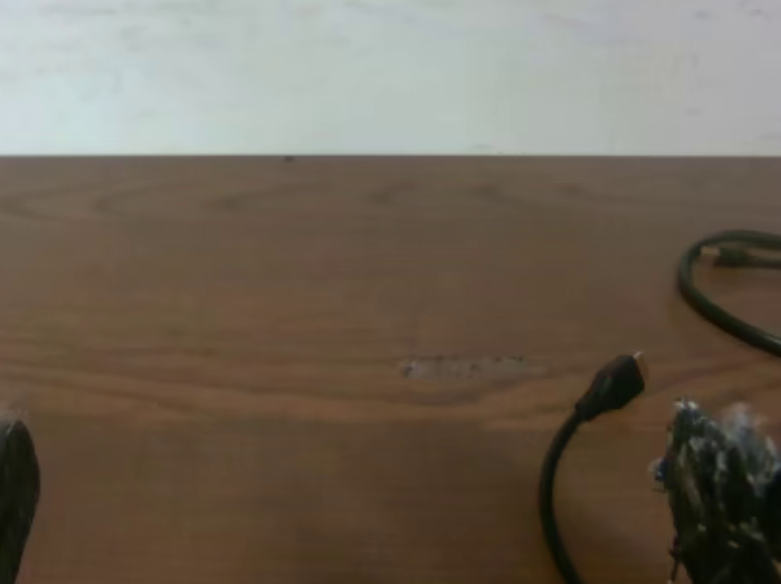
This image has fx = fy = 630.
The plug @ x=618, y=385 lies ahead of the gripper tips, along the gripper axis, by 20 cm.
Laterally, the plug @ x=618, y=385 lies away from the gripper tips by 15 cm right.
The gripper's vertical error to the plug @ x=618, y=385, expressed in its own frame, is 12 cm down.
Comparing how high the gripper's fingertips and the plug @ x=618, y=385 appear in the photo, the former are lower.
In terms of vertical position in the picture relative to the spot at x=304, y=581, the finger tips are further up.
